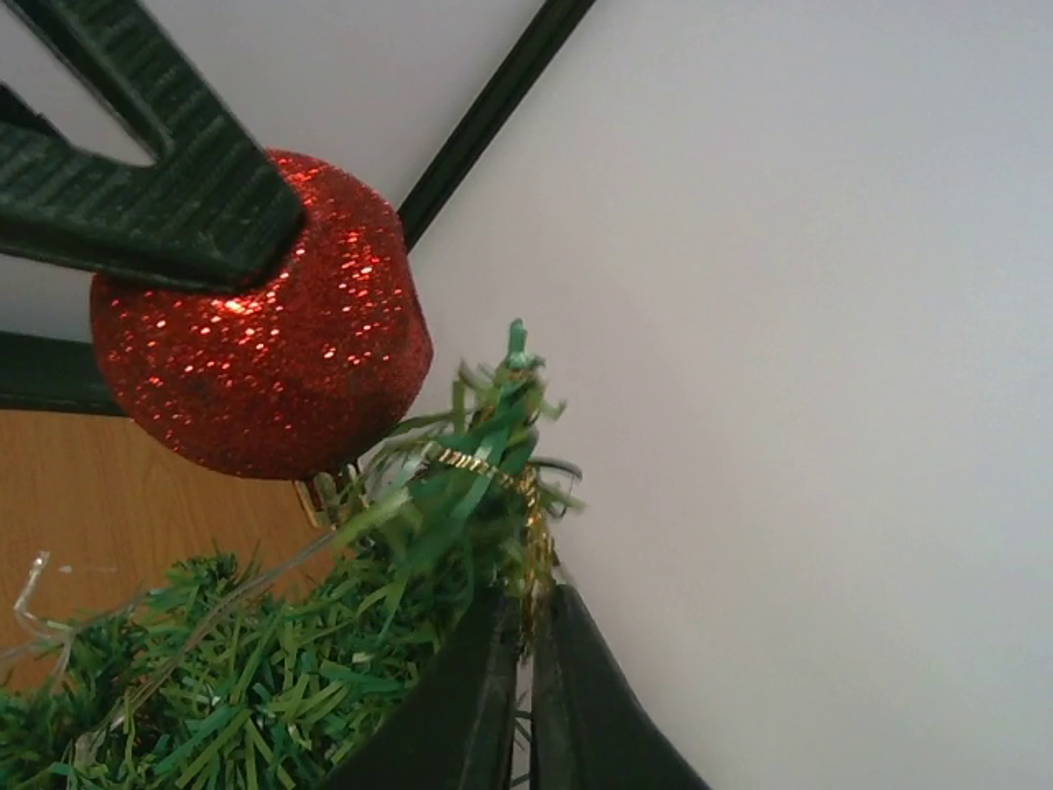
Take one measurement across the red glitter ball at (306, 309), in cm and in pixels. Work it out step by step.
True size ~ 4.4 cm
Edge pixels: (142, 427), (403, 241)
Apparent size = sqrt((403 - 142)**2 + (427 - 241)**2) = 320 px
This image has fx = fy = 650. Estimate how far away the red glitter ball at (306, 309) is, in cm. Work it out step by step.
Distance = focal length * true size / apparent size = 650 * 4.4 / 320 = 8.9 cm
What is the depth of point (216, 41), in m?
0.54
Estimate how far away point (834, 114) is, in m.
0.48
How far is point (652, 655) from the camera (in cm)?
52.9
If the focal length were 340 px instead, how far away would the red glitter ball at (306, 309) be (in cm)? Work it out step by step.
Distance = focal length * true size / apparent size = 340 * 4.4 / 320 = 4.7 cm
